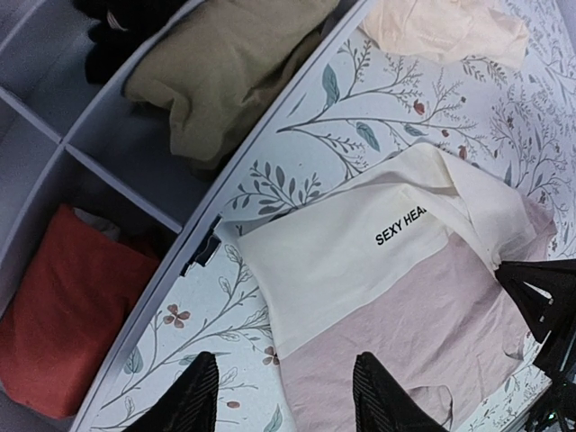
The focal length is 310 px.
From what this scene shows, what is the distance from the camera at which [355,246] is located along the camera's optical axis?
18.5cm

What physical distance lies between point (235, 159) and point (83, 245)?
0.067m

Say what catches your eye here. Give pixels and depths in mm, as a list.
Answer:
- olive cloth (225, 72): 106 mm
- white divided organiser box (181, 244): 108 mm

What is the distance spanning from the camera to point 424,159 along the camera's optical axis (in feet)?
0.663

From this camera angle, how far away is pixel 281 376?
0.172 metres

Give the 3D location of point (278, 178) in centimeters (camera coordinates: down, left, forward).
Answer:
(-1.8, 0.4, 16.9)

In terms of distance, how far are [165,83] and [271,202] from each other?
88 millimetres

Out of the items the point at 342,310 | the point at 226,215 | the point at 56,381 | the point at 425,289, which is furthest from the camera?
the point at 425,289

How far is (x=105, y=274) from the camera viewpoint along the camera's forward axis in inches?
3.97

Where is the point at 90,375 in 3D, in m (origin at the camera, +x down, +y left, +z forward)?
(0.072, 0.086, 0.103)

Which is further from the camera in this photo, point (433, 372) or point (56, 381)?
point (433, 372)

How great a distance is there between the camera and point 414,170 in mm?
199

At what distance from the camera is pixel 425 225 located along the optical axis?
0.204 meters

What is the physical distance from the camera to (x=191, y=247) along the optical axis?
0.353ft

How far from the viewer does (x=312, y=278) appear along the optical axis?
17.6cm

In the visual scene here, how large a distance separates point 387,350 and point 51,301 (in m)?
0.205

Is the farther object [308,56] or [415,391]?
[415,391]

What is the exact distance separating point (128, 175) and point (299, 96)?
9.1 cm
